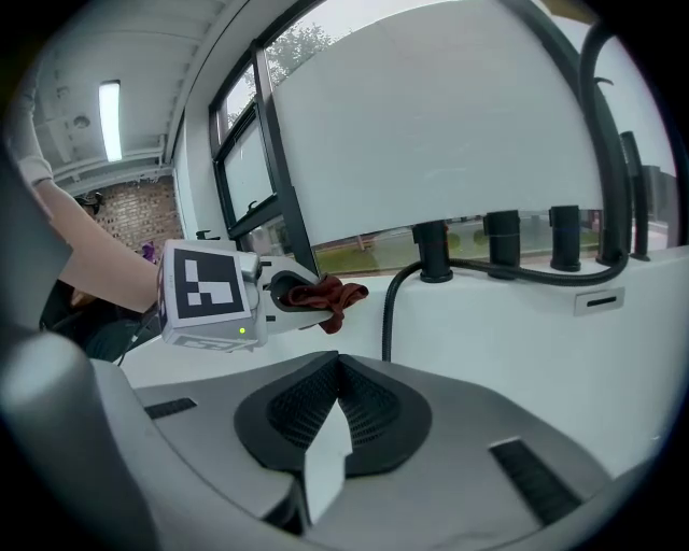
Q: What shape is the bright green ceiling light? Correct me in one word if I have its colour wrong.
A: White
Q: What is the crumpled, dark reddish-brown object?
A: It is a piece of cloth.
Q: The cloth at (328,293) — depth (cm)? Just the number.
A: 21.3
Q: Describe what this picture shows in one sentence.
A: A wide-angle view past a gripper's jaws shows another gripper with a square marker holding a crumpled cloth near a white surface, with windows behind it.
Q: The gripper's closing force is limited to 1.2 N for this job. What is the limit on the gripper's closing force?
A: The closing force is limited to 1.2 N.
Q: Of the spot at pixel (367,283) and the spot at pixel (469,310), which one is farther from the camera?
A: spot at pixel (367,283)
